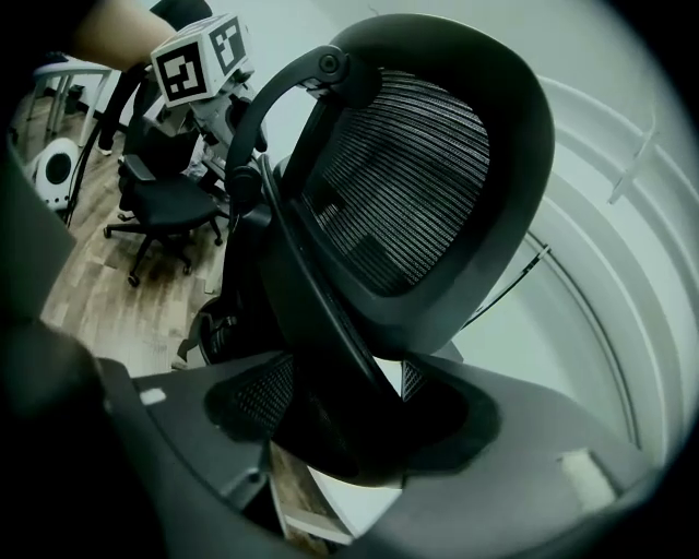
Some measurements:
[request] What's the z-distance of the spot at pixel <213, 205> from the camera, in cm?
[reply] 80.9 cm, roughly.
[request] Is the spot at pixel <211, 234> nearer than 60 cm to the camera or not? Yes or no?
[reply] No.
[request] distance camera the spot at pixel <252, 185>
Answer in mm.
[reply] That's 163 mm.
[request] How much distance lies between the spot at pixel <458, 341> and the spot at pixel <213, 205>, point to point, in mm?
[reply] Estimated: 1645 mm.
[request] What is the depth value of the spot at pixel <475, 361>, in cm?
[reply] 68.6 cm.
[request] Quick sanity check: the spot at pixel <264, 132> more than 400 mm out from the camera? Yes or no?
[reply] No.
